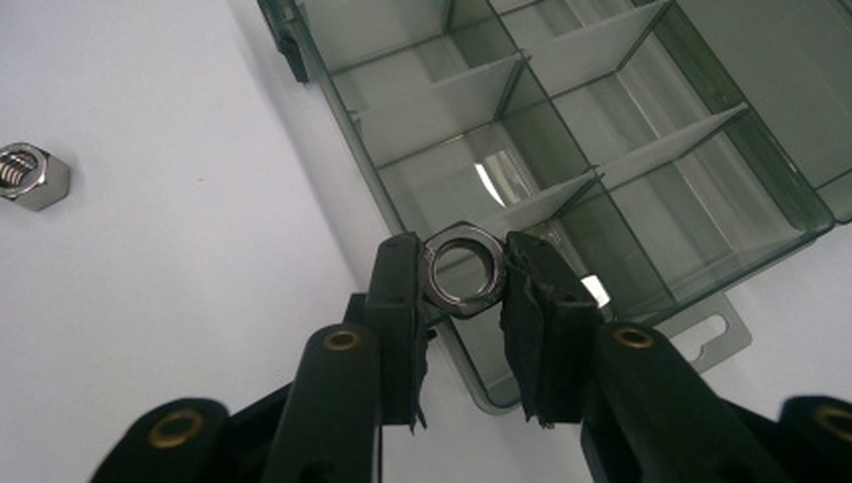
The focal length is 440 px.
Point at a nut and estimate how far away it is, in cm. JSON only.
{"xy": [33, 174], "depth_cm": 15.8}
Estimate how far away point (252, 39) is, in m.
0.19
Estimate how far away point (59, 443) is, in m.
0.14
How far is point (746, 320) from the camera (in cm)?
17.3
